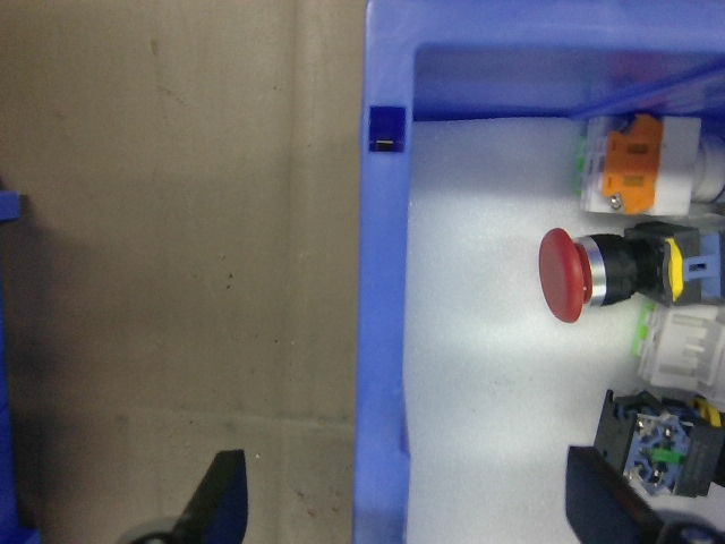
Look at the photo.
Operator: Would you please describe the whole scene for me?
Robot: A blue plastic bin with a pale lining holds several electrical switch parts along its right side, including one with a red mushroom-shaped head. To the left of the bin is a brown surface, with part of another blue object at the far left edge. Two dark gripper fingers show at the bottom of the view.
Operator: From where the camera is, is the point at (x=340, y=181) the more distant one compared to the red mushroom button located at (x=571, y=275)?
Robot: Yes.
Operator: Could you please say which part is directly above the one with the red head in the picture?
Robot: The white part with an orange piece
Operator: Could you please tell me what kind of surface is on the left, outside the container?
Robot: It is a plain brown surface with a few small dark marks, resembling cardboard.
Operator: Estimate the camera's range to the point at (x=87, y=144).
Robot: Close to 25.1 cm.
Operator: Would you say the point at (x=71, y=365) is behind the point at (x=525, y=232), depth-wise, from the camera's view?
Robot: Yes.
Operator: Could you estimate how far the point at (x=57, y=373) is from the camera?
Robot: Looks like 27.4 cm.
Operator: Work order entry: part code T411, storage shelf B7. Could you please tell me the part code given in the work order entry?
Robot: The part code given is T411.
